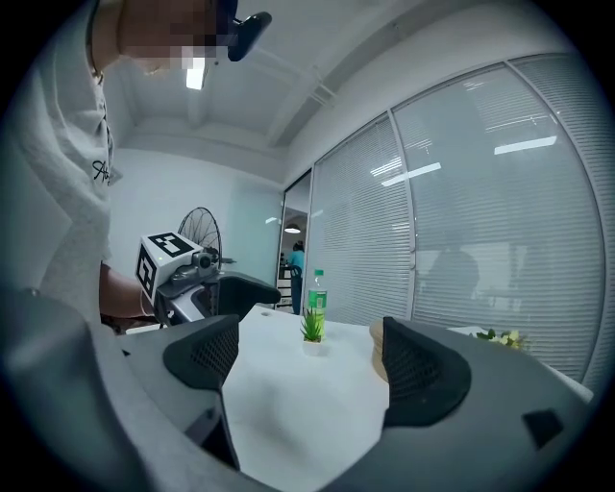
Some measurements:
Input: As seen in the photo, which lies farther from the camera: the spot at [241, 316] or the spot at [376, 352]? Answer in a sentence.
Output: Of the two, the spot at [241, 316] and the spot at [376, 352], the farther is the spot at [376, 352].
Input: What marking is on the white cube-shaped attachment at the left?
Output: Black-and-white square marker patterns
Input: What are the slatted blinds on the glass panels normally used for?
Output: They are used to block light and give privacy.
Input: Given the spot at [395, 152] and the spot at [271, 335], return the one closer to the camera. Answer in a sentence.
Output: Looking at the spot at [395, 152] and the spot at [271, 335], the camera sits closer to the spot at [271, 335].
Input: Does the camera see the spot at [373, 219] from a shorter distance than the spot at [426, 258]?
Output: No
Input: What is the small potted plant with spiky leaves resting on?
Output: The white table
